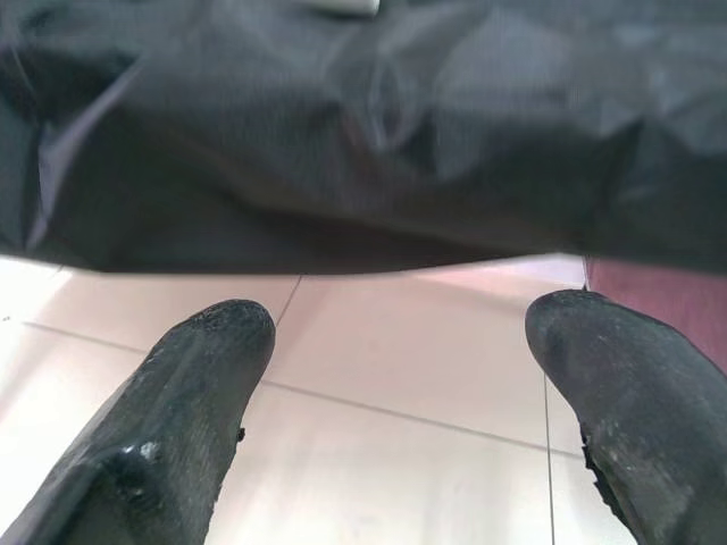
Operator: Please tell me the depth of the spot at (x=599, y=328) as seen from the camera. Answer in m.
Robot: 0.079 m
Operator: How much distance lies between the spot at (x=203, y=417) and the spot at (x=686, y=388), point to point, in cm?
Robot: 6.9 cm
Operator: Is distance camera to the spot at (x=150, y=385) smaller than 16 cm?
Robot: Yes
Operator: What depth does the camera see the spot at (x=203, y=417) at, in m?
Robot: 0.068 m
